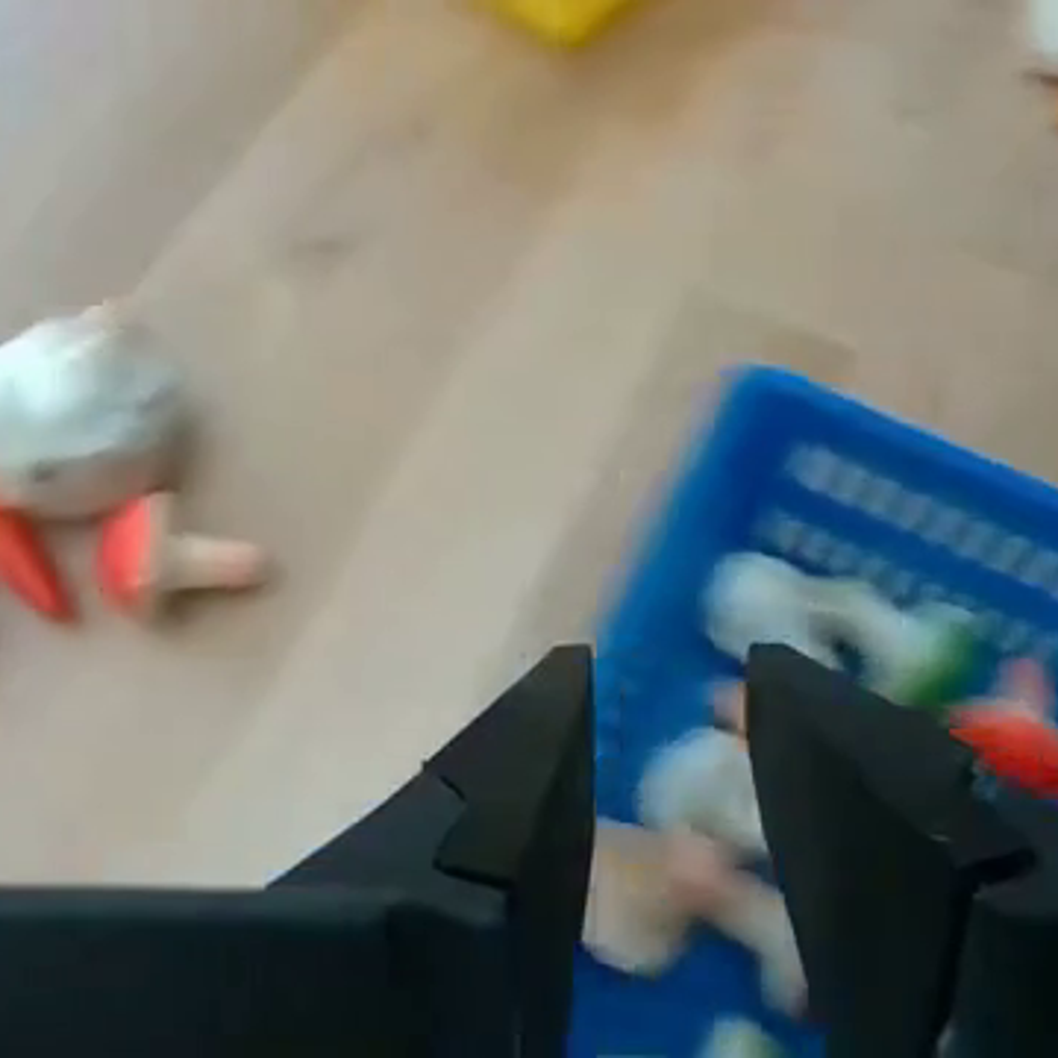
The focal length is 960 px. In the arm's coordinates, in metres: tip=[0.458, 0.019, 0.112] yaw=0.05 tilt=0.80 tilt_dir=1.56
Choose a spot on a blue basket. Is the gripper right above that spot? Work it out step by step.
Blue basket: at (824, 486)
Going straight down, the gripper lands at: (597, 845)
Error right in the picture ≈ 0.046 m
Error up in the picture ≈ 0.068 m
Picture right, in the arm's axes = (cos(yaw), sin(yaw)) = (cos(0.05), sin(0.05)) = (0.999, 0.050)
Picture up, in the arm's axes = (-sin(yaw), cos(yaw)) = (-0.050, 0.999)
Move = error right × picture right + error up × picture up = 0.046 × (0.999, 0.050) + 0.068 × (-0.050, 0.999) = (0.043, 0.070) m
New position = tip + move = (0.458, 0.019) + (0.043, 0.070) = (0.501, 0.089) m
Distance to move = √(0.043² + 0.070²) = 0.082 m
Lined up (within 0.02 m)? 0.082 ≥ 0.02, so no
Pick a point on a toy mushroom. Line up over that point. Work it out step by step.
Toy mushroom: at (157, 562)
Going straight down, the gripper lands at: (597, 845)
Error right in the picture ≈ -0.098 m
Error up in the picture ≈ 0.056 m
Picture right, in the arm's axes = (cos(yaw), sin(yaw)) = (cos(0.05), sin(0.05)) = (0.999, 0.050)
Picture up, in the arm's axes = (-sin(yaw), cos(yaw)) = (-0.050, 0.999)
Move = error right × picture right + error up × picture up = -0.098 × (0.999, 0.050) + 0.056 × (-0.050, 0.999) = (-0.101, 0.051) m
New position = tip + move = (0.458, 0.019) + (-0.101, 0.051) = (0.357, 0.070) m
Distance to move = √((-0.101)² + 0.051²) = 0.113 m
Lined up before moving (within 0.02 m)? 0.113 ≥ 0.02, so no
